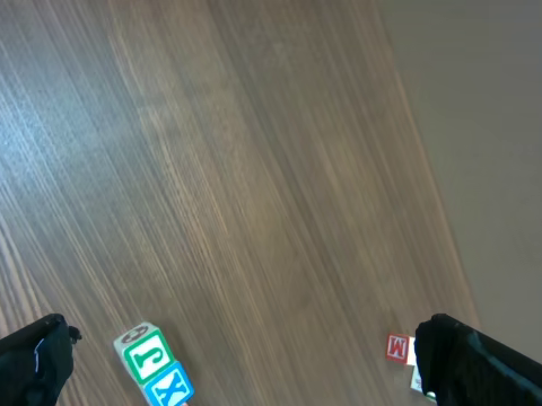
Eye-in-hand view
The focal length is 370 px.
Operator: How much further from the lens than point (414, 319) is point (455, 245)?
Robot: 0.074 metres.
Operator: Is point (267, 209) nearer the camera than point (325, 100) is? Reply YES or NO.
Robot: YES
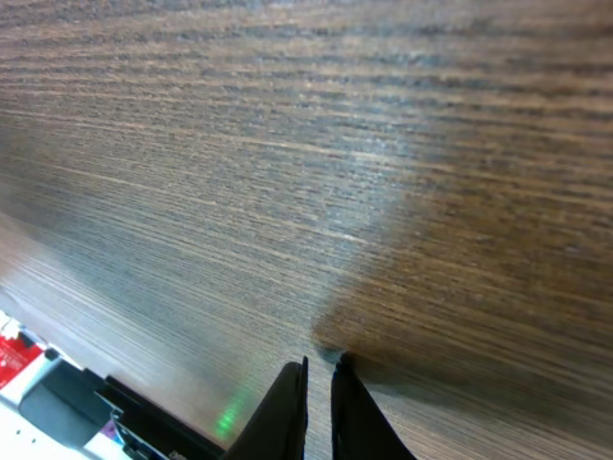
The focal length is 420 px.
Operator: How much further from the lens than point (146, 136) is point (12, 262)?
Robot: 0.173 metres.
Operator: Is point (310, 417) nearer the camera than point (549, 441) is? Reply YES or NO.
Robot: NO
